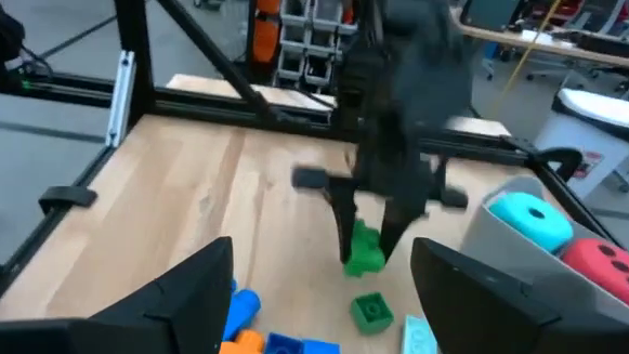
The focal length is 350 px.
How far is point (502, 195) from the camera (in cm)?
42.9
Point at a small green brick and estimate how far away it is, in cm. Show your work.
Location: (371, 311)
Edge pixels: (354, 322), (388, 305)
Apparent span = sqrt((388 - 354)**2 + (322 - 305)**2) = 38 px
Real span ~ 3.9 cm
Depth = focal length * real span / apparent span = 350 * 3.9 / 38 = 35.9 cm
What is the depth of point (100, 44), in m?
2.824
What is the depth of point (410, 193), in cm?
30.1
